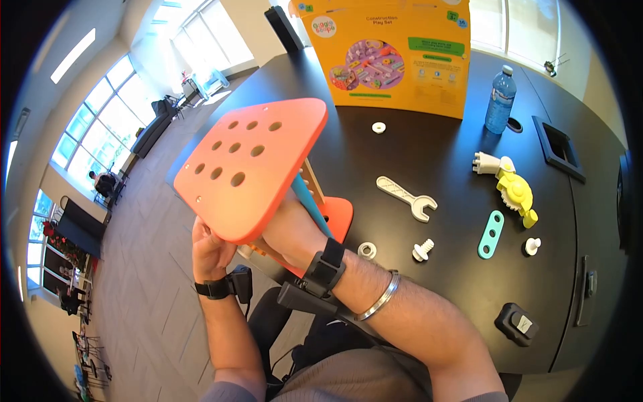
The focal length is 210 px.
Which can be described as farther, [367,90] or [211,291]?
[367,90]

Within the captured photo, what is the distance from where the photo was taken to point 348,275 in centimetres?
21.2

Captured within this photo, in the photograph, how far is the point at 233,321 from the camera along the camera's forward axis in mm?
299

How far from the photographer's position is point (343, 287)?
214 mm

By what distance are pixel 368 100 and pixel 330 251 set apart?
0.474 m

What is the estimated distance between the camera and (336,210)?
0.396 m

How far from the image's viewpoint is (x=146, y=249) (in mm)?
1795

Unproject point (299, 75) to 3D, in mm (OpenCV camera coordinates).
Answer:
(-151, -956, 1335)

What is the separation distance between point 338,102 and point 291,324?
3.423 feet

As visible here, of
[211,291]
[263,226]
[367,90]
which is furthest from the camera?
[367,90]

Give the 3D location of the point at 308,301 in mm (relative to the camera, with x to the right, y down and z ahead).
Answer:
(-13, 116, 222)

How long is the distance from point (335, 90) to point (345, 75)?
6.8 centimetres

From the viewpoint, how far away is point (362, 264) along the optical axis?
21.7 centimetres

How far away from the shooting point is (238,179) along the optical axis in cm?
17.8

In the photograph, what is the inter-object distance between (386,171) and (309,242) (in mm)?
461

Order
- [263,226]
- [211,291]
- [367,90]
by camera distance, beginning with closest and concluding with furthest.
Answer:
[263,226], [211,291], [367,90]

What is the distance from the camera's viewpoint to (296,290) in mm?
221

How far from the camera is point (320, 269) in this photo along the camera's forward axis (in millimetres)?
210

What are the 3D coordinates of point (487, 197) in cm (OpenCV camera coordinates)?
(41.6, -1.2, 38.6)

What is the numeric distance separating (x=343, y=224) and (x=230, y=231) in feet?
0.850

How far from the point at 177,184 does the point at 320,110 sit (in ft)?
0.621
